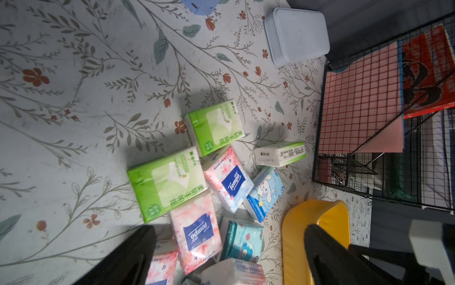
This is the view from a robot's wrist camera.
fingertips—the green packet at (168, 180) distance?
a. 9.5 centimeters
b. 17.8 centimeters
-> a
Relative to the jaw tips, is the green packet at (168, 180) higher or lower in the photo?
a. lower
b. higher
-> b
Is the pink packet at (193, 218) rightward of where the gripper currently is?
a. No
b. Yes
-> a
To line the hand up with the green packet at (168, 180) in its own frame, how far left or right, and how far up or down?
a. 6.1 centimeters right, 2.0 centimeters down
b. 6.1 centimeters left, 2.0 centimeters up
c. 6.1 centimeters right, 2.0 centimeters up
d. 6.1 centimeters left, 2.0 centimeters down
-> d
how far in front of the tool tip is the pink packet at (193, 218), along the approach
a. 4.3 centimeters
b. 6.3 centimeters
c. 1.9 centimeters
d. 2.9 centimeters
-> b
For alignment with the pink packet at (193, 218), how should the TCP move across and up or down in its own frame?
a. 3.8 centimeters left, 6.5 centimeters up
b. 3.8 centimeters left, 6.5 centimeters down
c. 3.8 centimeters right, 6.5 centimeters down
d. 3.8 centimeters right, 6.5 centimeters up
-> b
